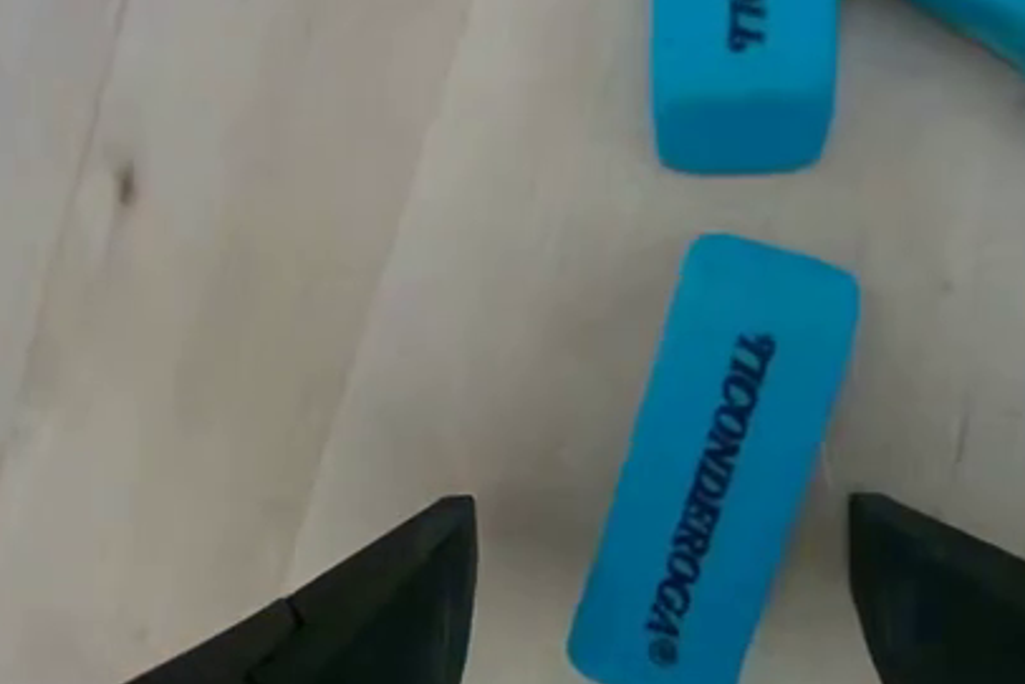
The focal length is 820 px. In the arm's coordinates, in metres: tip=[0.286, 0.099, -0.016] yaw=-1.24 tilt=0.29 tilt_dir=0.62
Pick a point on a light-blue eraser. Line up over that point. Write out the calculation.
Light-blue eraser: at (756, 349)
Going straight down, the gripper lands at: (660, 521)
Error right in the picture ≈ 0.010 m
Error up in the picture ≈ 0.023 m
Picture right, in the arm's axes = (cos(yaw), sin(yaw)) = (cos(-1.24), sin(-1.24)) = (0.325, -0.946)
Picture up, in the arm's axes = (-sin(yaw), cos(yaw)) = (0.946, 0.325)
Move = error right * picture right + error up * picture up = 0.010 * (0.325, -0.946) + 0.023 * (0.946, 0.325) = (0.025, -0.002) m
Goal = tip + move = (0.286, 0.099) + (0.025, -0.002) = (0.311, 0.097) m
Distance to move = sqrt(0.025^2 + (-0.002)^2) = 0.025 m
Lined up before the move (within 0.02 m)? 0.025 >= 0.02, so no
